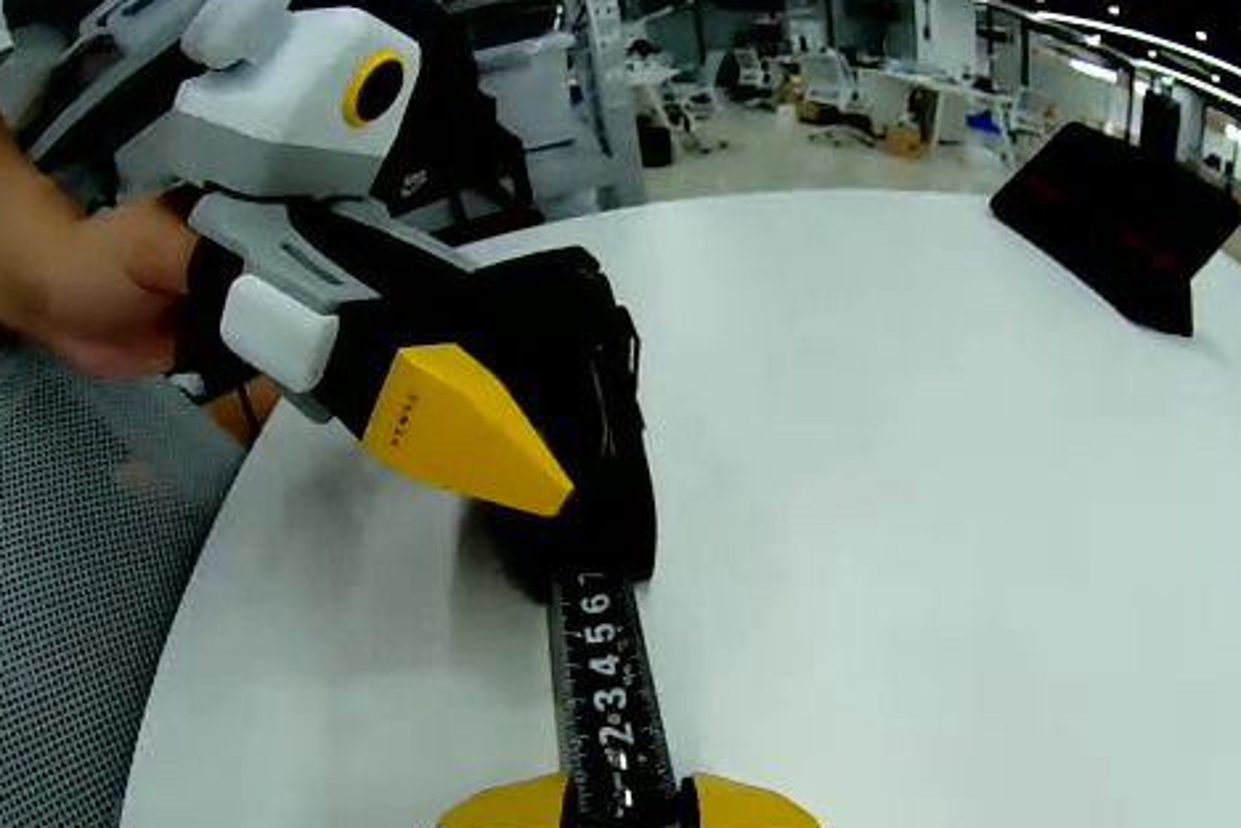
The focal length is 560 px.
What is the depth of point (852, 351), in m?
0.251
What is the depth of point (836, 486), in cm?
19.2
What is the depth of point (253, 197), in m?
0.121
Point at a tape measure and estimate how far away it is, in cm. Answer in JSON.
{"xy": [613, 749], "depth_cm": 11.6}
